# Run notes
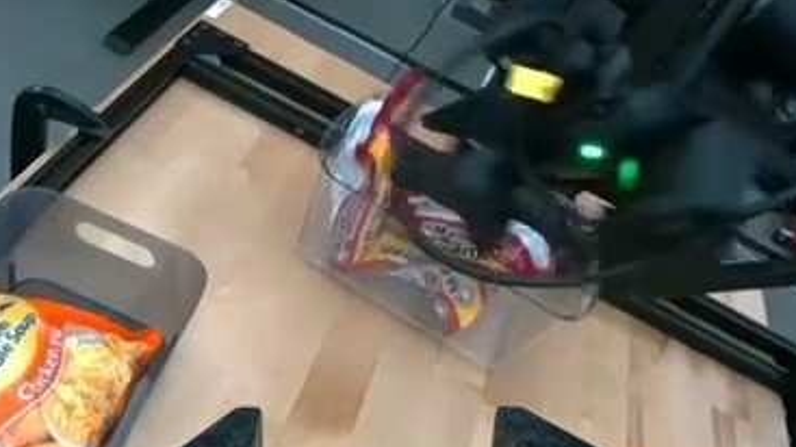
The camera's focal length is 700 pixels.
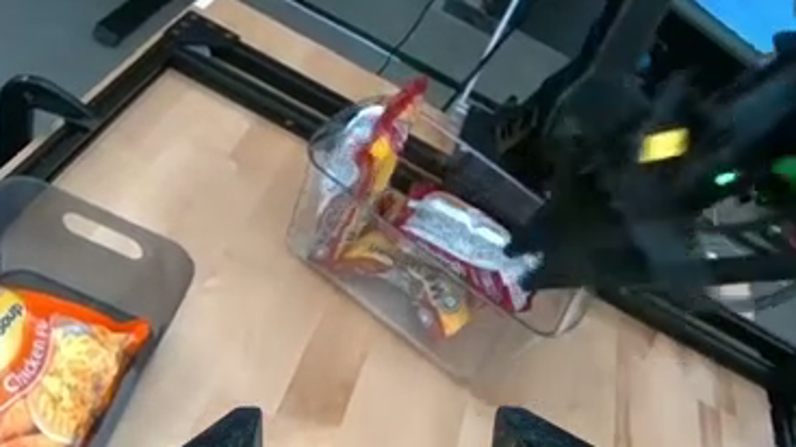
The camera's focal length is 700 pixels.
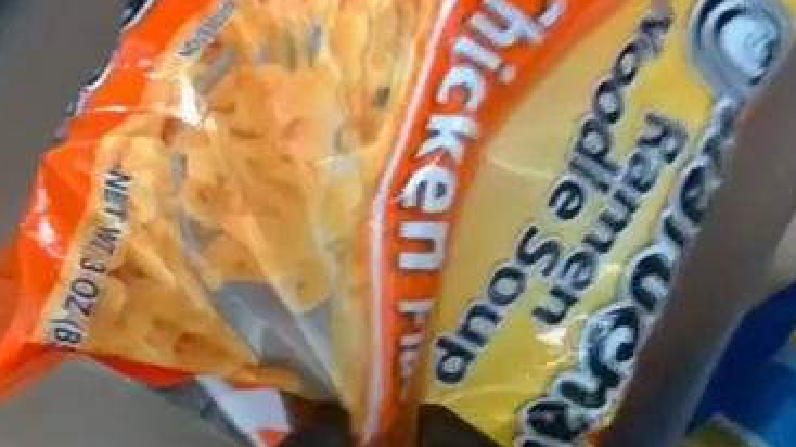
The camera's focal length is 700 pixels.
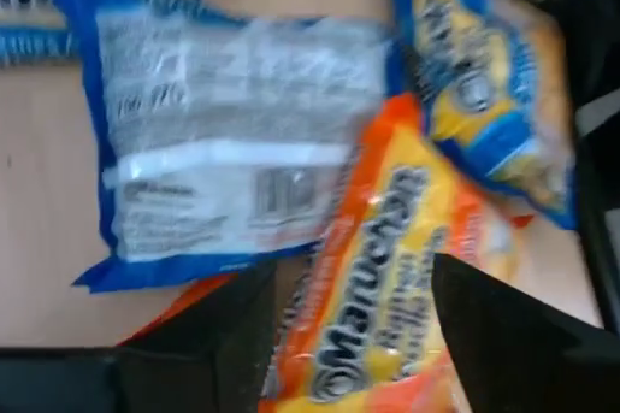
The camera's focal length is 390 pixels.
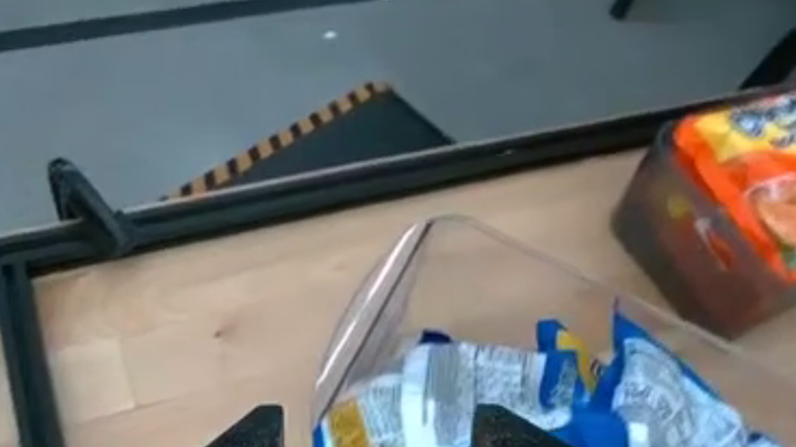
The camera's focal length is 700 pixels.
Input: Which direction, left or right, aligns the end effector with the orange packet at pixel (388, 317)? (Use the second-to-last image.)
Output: It's right for the orange packet at pixel (388, 317).
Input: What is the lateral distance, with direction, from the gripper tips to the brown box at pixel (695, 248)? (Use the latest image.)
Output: 235 mm right, roughly.
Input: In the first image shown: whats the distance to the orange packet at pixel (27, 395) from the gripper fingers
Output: roughly 344 mm
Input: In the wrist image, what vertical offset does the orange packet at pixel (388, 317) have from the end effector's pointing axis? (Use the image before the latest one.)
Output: 33 mm down.
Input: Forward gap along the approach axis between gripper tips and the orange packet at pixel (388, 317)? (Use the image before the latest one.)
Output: The orange packet at pixel (388, 317): 22 mm.
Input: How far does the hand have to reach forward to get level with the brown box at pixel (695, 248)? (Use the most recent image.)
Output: It's 339 mm.
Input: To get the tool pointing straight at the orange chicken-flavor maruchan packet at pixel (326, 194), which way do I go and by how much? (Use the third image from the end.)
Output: 8 mm left and 36 mm up in the tool frame.
